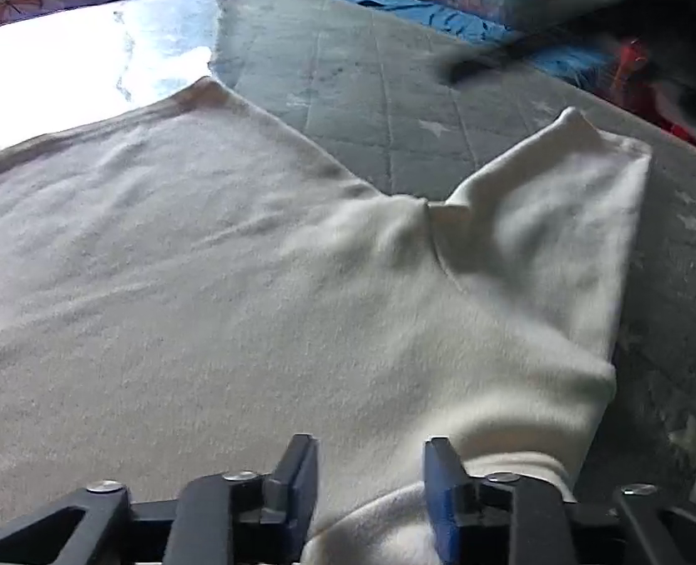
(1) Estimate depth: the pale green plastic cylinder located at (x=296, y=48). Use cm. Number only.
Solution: not in the image
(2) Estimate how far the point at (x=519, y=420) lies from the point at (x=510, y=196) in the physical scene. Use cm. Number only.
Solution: 17.3
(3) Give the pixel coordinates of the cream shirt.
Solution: (x=168, y=298)
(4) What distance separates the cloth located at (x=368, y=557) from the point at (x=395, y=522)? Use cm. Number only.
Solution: 1.4
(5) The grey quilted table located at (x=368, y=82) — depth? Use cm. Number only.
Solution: 46.2
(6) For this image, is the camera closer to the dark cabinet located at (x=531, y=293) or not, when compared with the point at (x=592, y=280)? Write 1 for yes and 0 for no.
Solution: no dark cabinet visible
